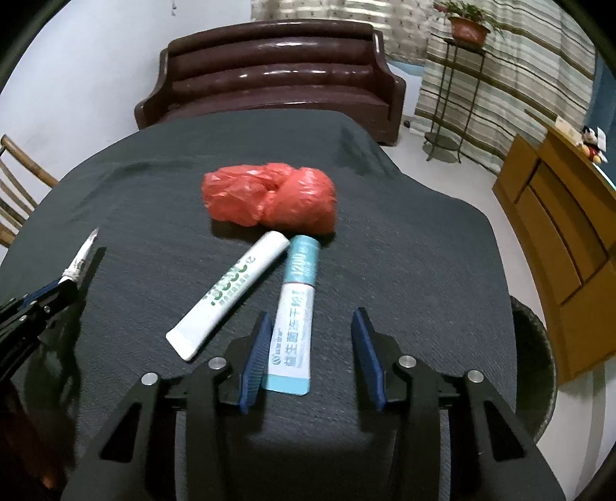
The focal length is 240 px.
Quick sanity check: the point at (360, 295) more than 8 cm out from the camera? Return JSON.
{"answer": true}

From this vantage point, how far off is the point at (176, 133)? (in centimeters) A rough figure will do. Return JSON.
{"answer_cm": 35}

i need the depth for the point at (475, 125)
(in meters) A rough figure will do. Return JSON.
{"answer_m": 1.28}

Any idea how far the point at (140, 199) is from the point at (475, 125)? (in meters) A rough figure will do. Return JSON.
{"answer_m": 2.05}

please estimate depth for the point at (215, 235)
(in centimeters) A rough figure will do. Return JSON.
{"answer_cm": 16}

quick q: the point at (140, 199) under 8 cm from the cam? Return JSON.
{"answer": false}

